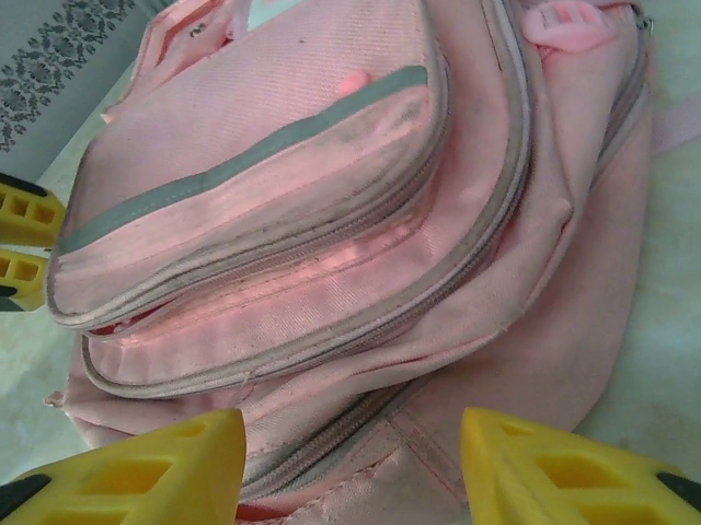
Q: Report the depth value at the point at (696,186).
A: 0.190 m
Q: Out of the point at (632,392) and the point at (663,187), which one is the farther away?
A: The point at (663,187)
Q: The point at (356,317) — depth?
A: 0.148 m
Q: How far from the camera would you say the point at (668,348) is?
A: 0.164 m
